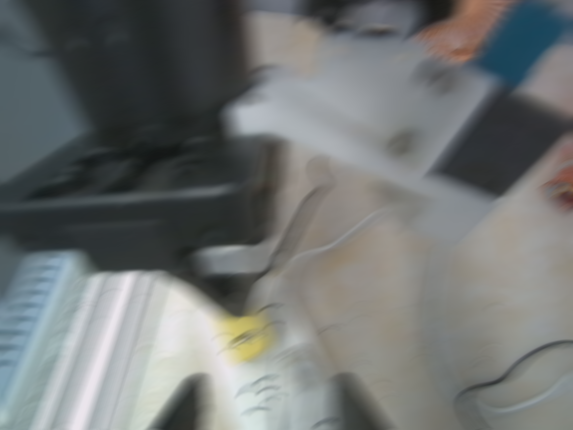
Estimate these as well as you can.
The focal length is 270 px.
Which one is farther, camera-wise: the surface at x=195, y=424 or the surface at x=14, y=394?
The surface at x=14, y=394

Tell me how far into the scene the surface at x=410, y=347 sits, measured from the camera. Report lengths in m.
0.234 m

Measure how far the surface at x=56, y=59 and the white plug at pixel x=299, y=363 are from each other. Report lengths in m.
0.229 m

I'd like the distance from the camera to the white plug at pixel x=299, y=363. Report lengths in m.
0.221 m

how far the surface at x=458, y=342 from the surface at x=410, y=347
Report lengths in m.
0.044 m

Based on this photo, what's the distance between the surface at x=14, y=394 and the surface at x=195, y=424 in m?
0.233 m

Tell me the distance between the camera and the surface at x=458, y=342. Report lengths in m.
0.239 m

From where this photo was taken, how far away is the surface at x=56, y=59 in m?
0.058 m

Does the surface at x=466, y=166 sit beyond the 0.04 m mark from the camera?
Yes

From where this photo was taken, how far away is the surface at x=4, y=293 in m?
0.224 m

